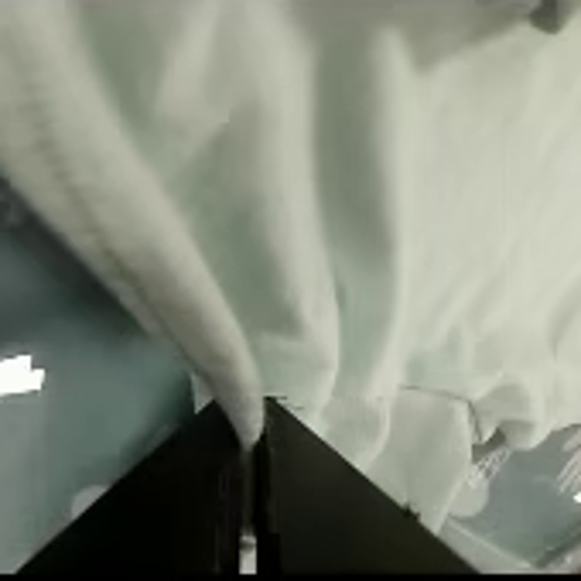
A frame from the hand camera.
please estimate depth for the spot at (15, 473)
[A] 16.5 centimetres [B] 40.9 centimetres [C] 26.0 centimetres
A

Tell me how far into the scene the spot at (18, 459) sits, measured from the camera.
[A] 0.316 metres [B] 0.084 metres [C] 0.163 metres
C

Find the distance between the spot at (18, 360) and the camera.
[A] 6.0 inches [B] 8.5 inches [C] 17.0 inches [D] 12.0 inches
A

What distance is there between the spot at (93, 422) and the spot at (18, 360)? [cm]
2.7 centimetres.

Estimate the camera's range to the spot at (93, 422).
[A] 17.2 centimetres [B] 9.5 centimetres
A

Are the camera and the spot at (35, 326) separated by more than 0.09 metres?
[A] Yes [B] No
A

